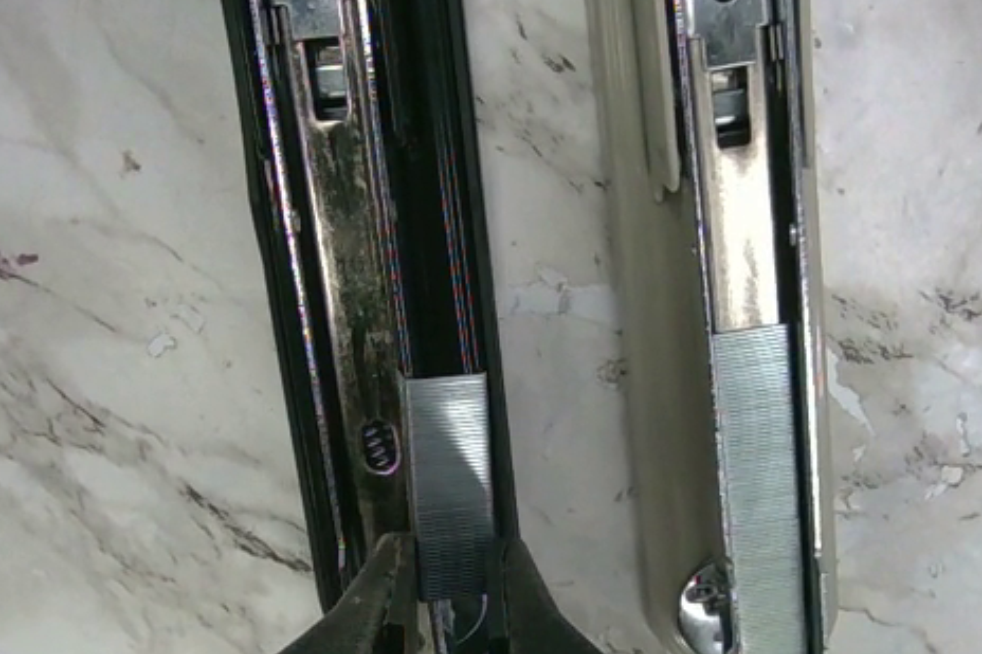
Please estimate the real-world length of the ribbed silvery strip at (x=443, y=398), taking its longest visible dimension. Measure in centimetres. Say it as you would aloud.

four centimetres

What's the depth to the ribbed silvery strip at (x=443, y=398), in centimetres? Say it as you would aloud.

fourteen centimetres

